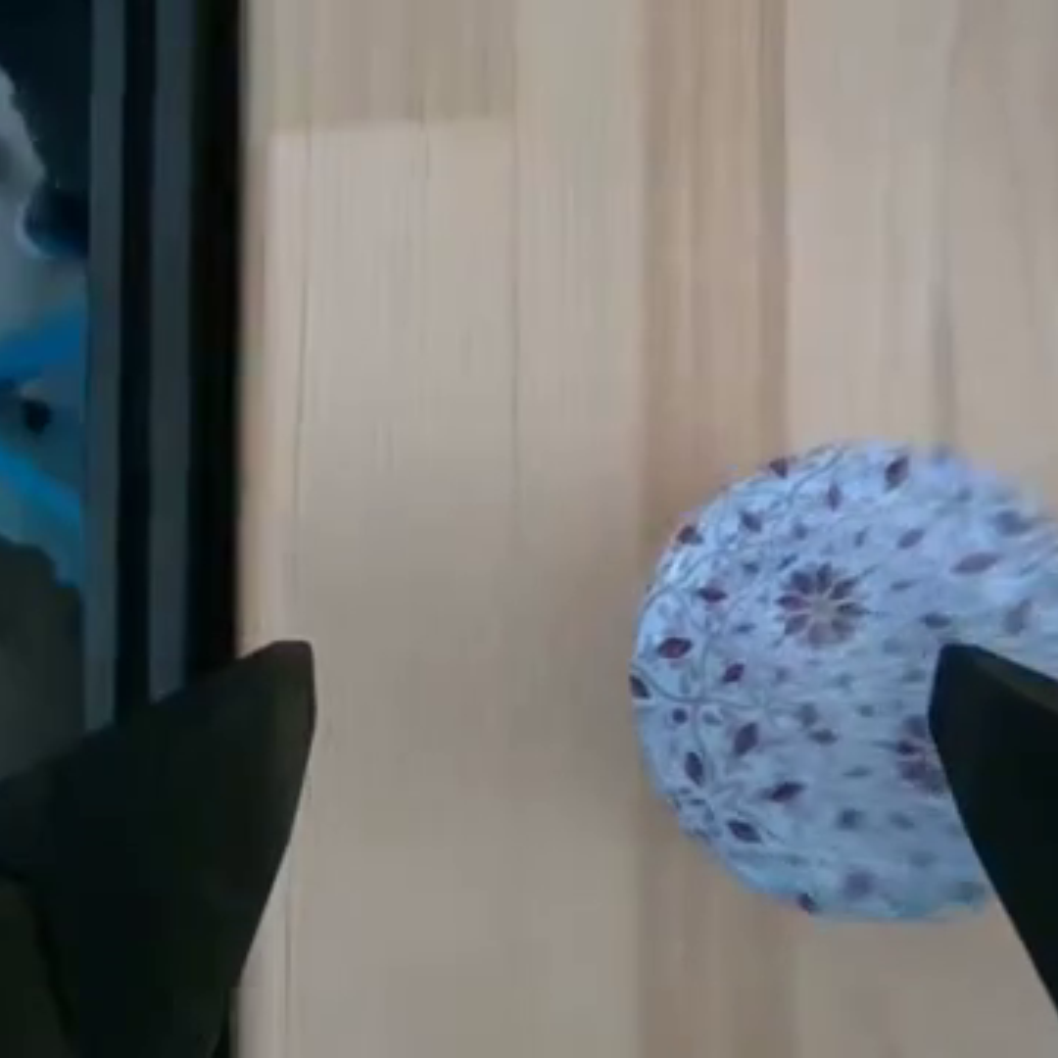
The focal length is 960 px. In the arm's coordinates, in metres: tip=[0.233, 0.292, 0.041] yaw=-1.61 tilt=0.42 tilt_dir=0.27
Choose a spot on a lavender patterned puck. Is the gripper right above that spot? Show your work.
Lavender patterned puck: at (874, 677)
Spot straight below the gripper: (643, 671)
Offset right in the picture ≈ 0.028 m
Offset up in the picture ≈ 0.000 m
Picture right, in the arm's axes = (cos(yaw), sin(yaw)) = (cos(-1.61), sin(-1.61)) = (-0.039, -0.999)
Picture up, in the arm's axes = (-sin(yaw), cos(yaw)) = (0.999, -0.039)
Move = offset right · picture right + offset up · picture up = 0.028 · (-0.039, -0.999) + 0.000 · (0.999, -0.039) = (-0.001, -0.028) m
New position = tip + move = (0.233, 0.292) + (-0.001, -0.028) = (0.232, 0.264) m
Distance to move = √((-0.001)² + (-0.028)²) = 0.028 m
Lined up (within 0.02 m)? 0.028 ≥ 0.02, so no
